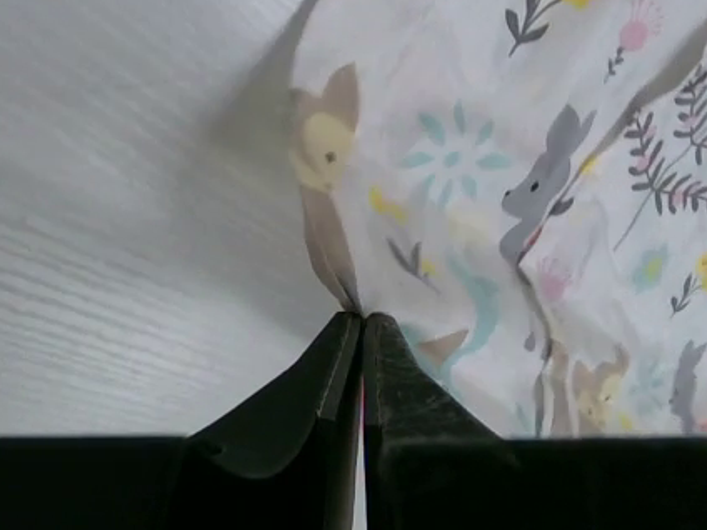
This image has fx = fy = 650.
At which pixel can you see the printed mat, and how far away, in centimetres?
(599, 145), 24cm
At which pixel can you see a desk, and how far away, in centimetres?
(49, 145), 15cm
